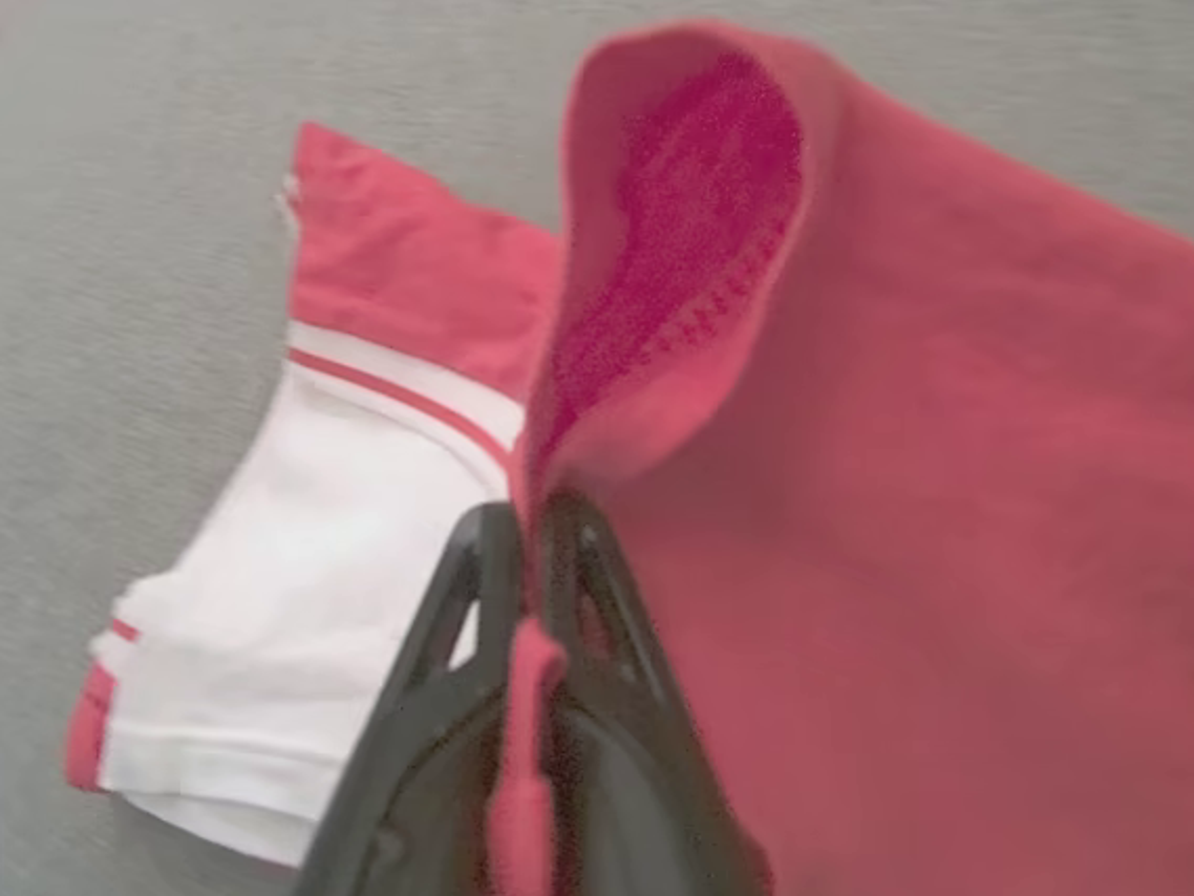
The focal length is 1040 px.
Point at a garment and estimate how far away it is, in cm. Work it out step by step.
Location: (240, 657)
Endpoints: (192, 830), (450, 196)
Apparent span = sqrt((450 - 192)^2 + (830 - 196)^2) = 684 px
True span ≈ 16.6 cm
Depth = focal length * true span / apparent span = 1040 * 16.6 / 684 = 25.2 cm
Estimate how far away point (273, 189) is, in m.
0.337
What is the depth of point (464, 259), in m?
0.258
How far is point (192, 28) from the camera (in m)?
0.419
